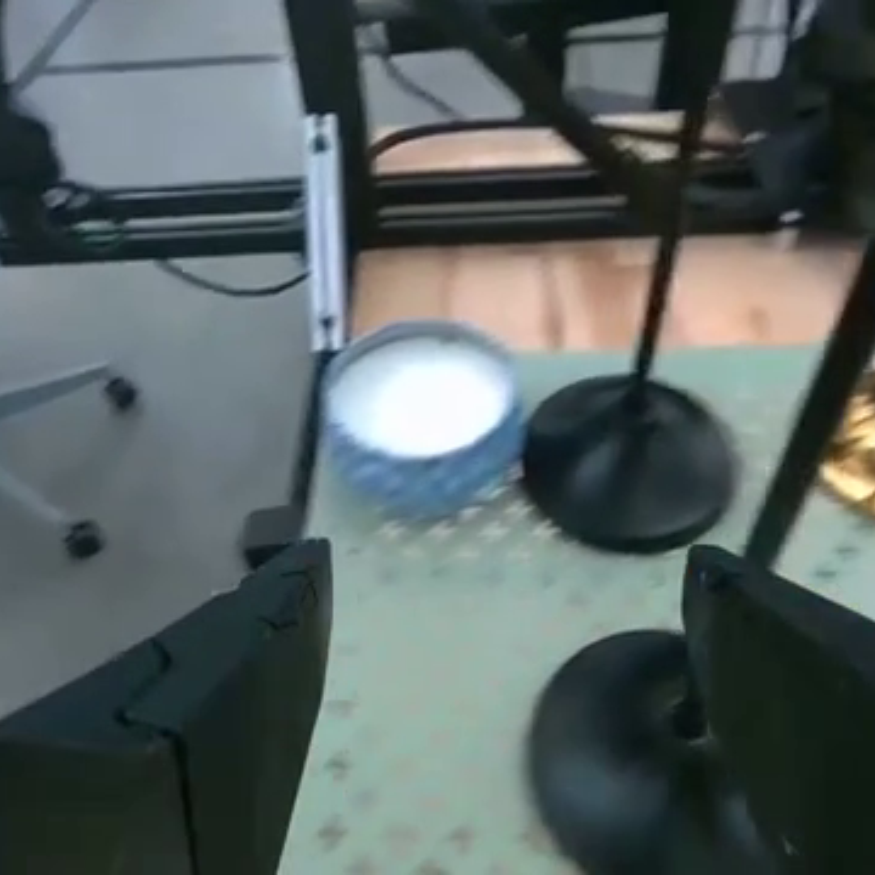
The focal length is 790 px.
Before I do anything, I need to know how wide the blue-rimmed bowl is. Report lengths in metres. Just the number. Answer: 0.058
